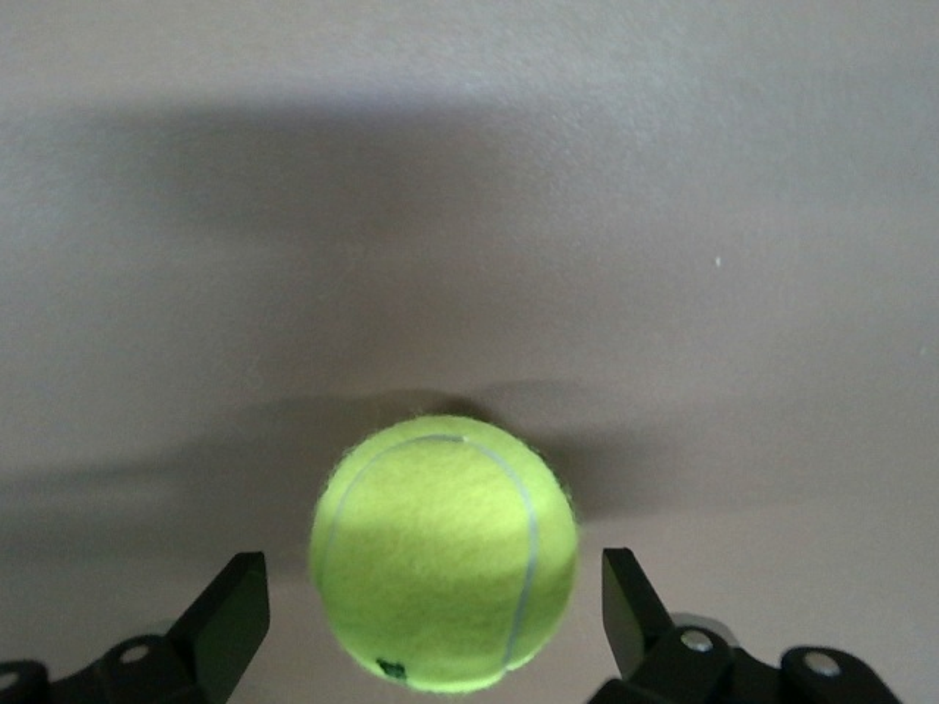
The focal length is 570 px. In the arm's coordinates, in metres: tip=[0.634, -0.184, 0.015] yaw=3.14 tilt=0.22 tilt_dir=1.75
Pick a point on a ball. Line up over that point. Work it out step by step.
Ball: at (445, 536)
Spot straight below the gripper: (435, 560)
Offset right in the image: about 0.003 m
Offset up in the image: about 0.032 m
Image right, in the arm's axes = (cos(yaw), sin(yaw)) = (cos(3.14), sin(3.14)) = (-1.000, 0.002)
Image up, in the arm's axes = (-sin(yaw), cos(yaw)) = (-0.002, -1.000)
Move = offset right * image right + offset up * image up = 0.003 * (-1.000, 0.002) + 0.032 * (-0.002, -1.000) = (-0.003, -0.032) m
New position = tip + move = (0.634, -0.184) + (-0.003, -0.032) = (0.631, -0.216) m
Distance to move = sqrt((-0.003)^2 + (-0.032)^2) = 0.032 m
Lined up before moving (within 0.02 m)? 0.032 >= 0.02, so no
